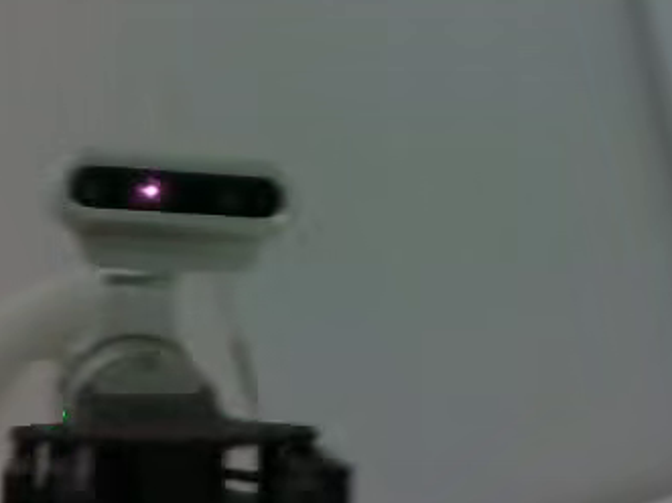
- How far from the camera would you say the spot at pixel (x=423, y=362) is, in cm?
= 95.6
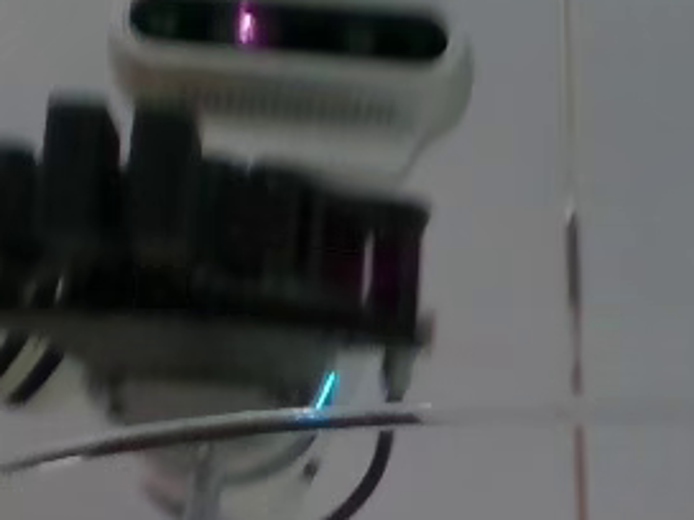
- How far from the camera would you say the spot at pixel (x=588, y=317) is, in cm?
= 78.9
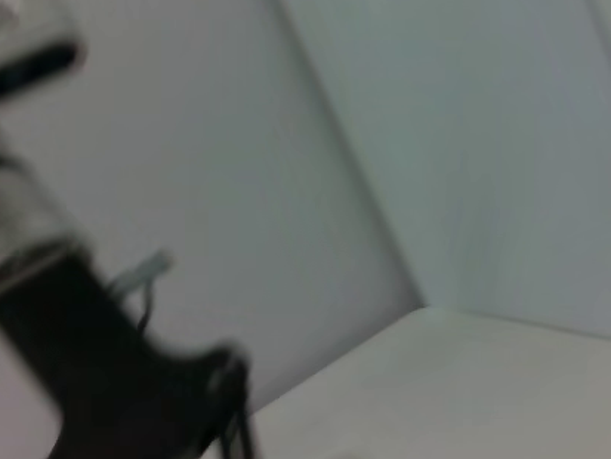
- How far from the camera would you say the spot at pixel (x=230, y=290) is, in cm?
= 94.1
